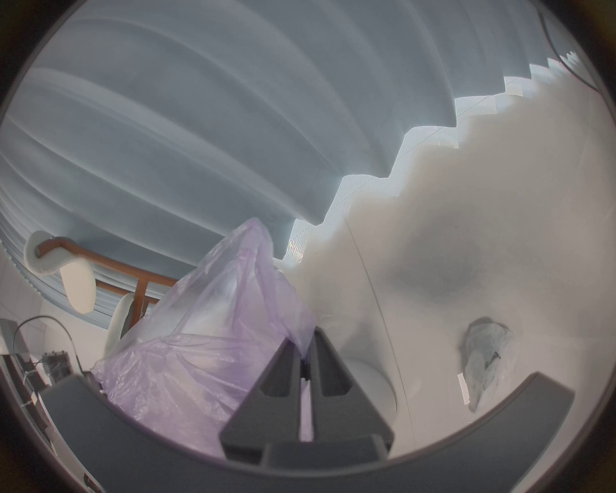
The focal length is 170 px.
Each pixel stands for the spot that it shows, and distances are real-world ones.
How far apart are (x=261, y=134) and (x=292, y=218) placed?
258mm

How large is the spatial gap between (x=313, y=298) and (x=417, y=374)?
284 mm

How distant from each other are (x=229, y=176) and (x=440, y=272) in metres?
0.478

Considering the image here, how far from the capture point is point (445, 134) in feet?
0.870

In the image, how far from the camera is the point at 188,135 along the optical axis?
0.670ft

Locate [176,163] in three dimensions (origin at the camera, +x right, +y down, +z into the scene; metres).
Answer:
(-0.288, -0.179, 0.281)

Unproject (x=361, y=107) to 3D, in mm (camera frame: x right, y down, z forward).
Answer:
(91, -236, 227)

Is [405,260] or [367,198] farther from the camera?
[367,198]

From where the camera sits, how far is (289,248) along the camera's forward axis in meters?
0.554

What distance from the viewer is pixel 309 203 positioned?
0.380m

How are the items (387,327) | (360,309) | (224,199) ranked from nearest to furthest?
(387,327) < (360,309) < (224,199)

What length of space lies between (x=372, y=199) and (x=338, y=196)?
0.104 m

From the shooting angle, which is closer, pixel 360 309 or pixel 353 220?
pixel 360 309

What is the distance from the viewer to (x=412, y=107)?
26.1 centimetres

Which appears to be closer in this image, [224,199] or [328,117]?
[328,117]

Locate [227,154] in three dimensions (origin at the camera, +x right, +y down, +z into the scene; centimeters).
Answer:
(-14.1, -15.8, 25.1)

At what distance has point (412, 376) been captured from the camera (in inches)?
7.63

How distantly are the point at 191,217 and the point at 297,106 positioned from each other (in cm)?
32.1

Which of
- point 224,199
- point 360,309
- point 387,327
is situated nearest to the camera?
point 387,327

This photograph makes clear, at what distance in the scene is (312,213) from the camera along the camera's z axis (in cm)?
39.8

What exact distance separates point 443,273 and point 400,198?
179mm

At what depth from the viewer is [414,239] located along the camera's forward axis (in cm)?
27.6

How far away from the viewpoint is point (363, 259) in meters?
0.347
